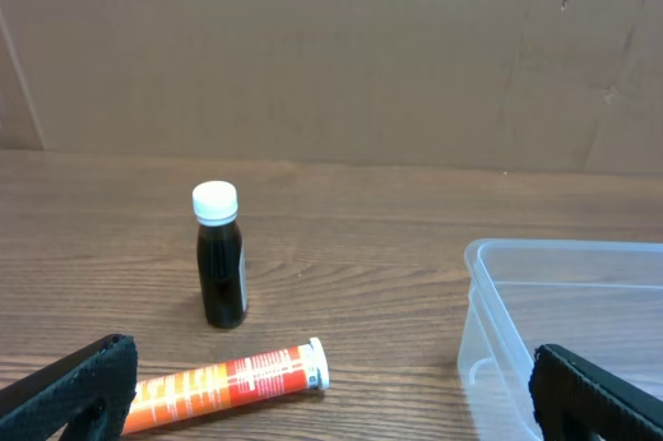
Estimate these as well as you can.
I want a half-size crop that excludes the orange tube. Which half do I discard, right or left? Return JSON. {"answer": "left"}
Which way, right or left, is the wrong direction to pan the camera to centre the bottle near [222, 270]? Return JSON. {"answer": "right"}
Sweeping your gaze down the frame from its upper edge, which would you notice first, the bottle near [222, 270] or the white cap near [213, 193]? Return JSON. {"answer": "the white cap"}
